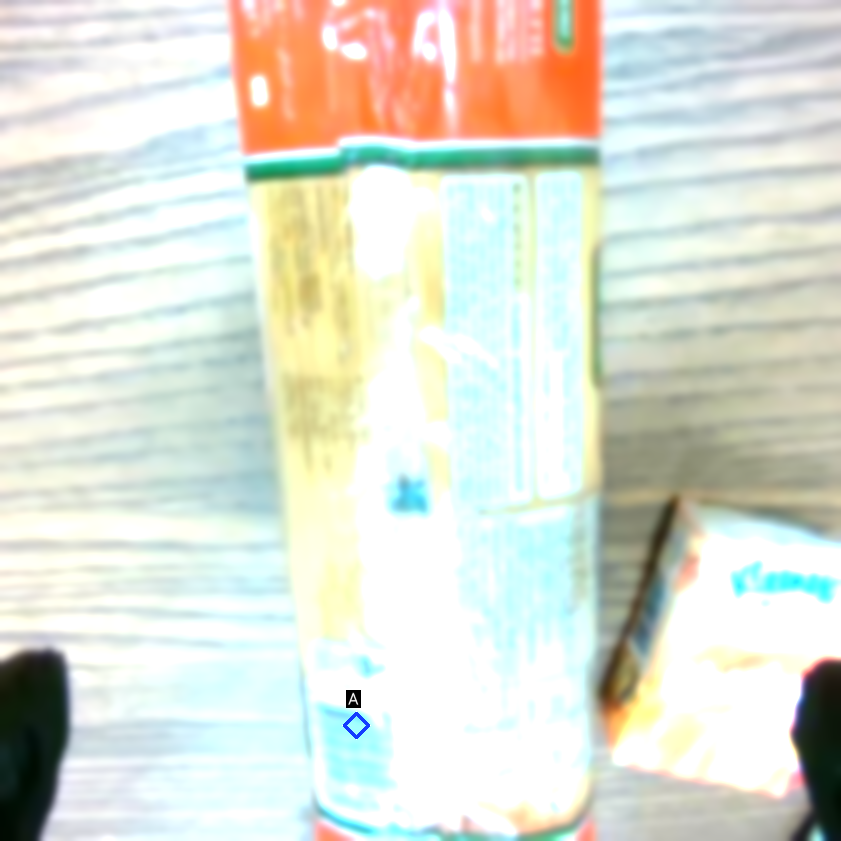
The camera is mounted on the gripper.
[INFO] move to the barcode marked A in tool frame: left by 22 mm / down by 87 mm / forward by 77 mm
